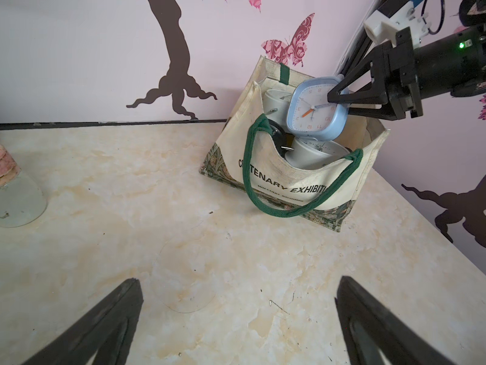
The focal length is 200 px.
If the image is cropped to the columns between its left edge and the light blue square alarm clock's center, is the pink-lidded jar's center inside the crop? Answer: yes
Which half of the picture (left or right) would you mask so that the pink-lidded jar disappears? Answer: left
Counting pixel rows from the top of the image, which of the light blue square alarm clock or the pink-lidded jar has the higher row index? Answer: the pink-lidded jar
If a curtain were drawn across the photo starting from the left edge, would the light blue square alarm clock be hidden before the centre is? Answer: no
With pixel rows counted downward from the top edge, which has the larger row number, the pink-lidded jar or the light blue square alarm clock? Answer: the pink-lidded jar
